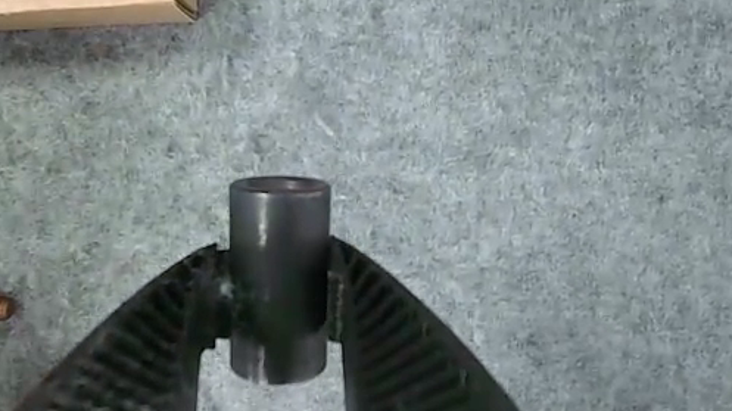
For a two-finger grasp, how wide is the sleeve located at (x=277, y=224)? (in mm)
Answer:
Roughly 18 mm.
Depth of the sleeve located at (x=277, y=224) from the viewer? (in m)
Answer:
Roughly 0.122 m.
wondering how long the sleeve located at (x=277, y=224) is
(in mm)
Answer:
Roughly 39 mm.
